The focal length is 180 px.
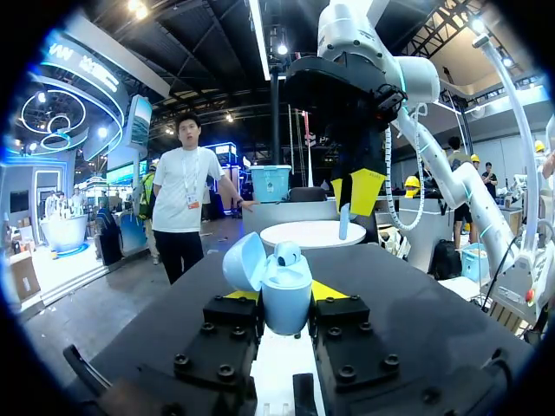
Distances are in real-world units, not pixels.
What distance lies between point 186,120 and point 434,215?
2349 millimetres

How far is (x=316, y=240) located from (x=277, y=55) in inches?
121.85

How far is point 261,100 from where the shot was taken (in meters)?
5.295

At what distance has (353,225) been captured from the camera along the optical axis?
1.171 metres

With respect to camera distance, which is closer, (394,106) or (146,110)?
(394,106)

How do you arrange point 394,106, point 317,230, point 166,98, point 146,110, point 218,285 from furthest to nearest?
point 166,98
point 146,110
point 317,230
point 218,285
point 394,106

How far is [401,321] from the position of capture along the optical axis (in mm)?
223

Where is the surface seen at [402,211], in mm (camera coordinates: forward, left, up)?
(1866, -1399, 14)

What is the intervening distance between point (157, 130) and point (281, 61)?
17.772ft

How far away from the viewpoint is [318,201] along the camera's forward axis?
4.686 feet

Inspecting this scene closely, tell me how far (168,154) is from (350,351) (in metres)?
1.365

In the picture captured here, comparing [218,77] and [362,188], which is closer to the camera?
[362,188]

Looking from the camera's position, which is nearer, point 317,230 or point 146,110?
point 317,230

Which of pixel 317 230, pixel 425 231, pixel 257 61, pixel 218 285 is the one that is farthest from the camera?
pixel 257 61

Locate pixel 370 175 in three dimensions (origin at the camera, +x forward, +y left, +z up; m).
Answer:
(0.134, -0.069, 0.030)

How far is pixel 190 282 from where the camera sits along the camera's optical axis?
41.6cm

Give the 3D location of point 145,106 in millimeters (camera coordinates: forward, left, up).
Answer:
(2182, 2594, 1960)

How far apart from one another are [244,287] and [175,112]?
7.390 metres

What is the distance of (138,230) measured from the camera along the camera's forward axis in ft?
7.981

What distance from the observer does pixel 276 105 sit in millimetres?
2720

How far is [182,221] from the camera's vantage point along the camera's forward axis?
1042 mm

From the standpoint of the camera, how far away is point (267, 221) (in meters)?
1.411

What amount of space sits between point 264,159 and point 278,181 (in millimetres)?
4830
